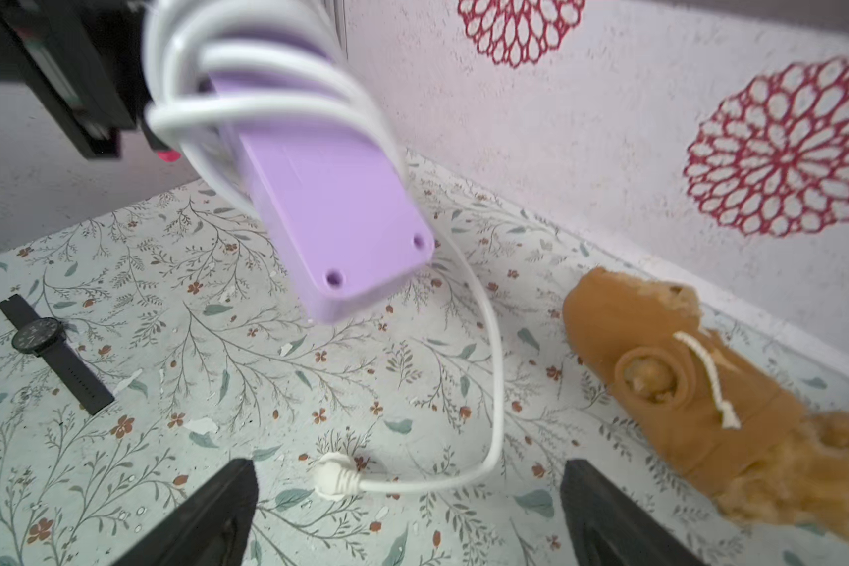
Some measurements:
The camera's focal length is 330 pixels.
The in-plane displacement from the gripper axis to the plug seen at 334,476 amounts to 6.6 cm to the left and 17.4 cm down.
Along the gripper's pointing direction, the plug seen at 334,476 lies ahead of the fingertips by 12.7 cm.
